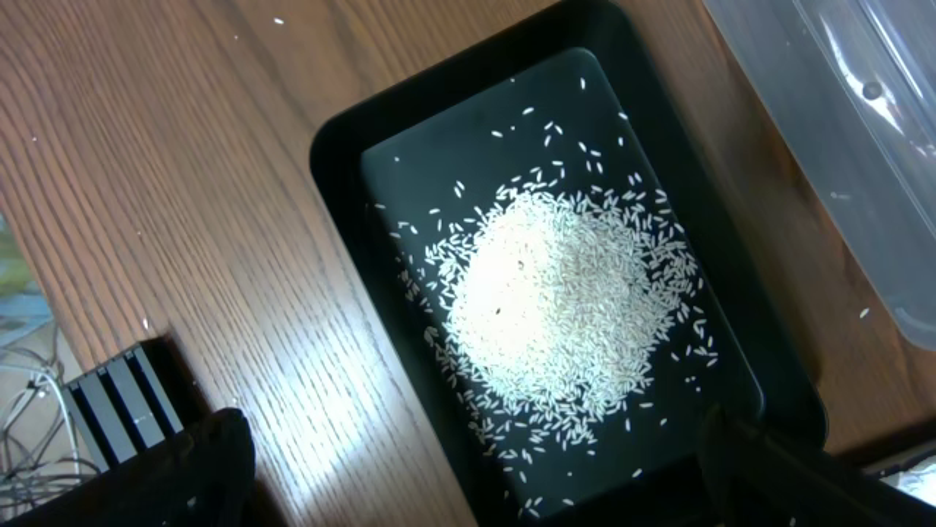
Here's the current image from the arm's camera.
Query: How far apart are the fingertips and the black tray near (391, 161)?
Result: My estimate: 8.7 inches.
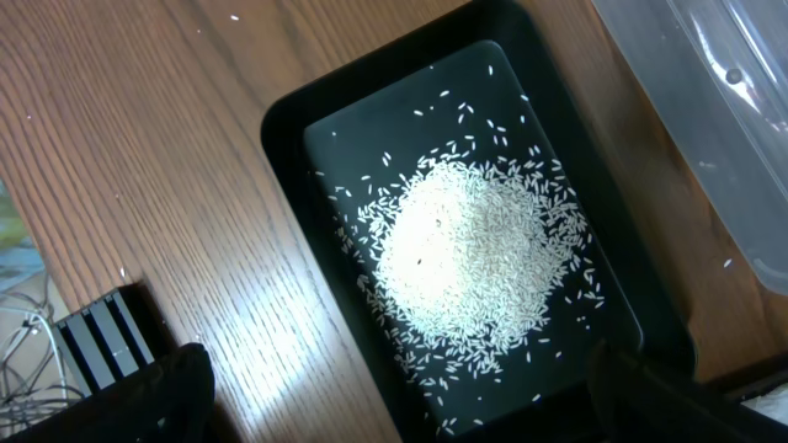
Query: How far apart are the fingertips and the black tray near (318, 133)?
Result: My estimate: 8.8 inches.
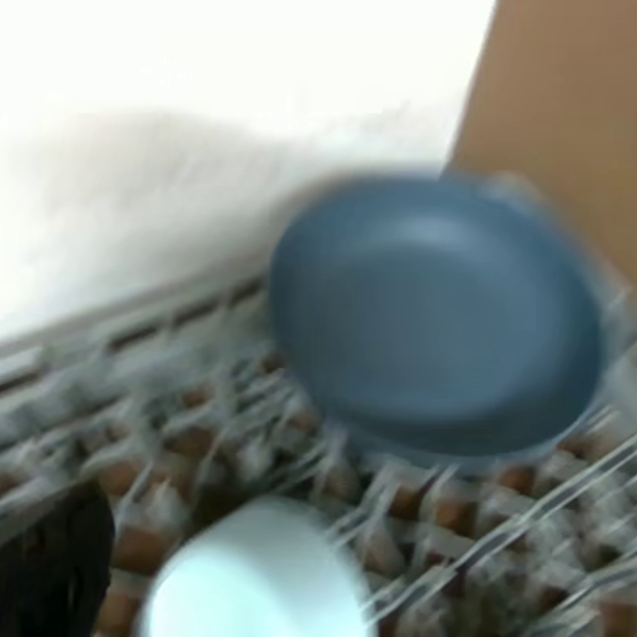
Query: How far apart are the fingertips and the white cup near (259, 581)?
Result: My estimate: 7.5 inches.
